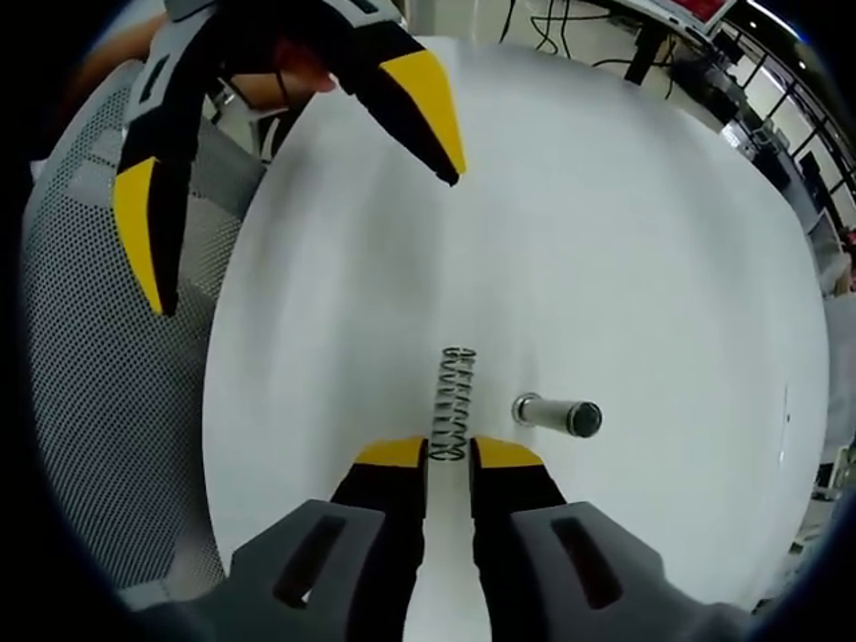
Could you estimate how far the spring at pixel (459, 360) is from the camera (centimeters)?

~12.9 centimeters.

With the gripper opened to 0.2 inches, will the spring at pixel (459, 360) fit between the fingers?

No.

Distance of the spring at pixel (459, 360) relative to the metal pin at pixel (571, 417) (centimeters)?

~6.6 centimeters.

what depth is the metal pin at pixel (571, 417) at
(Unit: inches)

~2.7 inches.

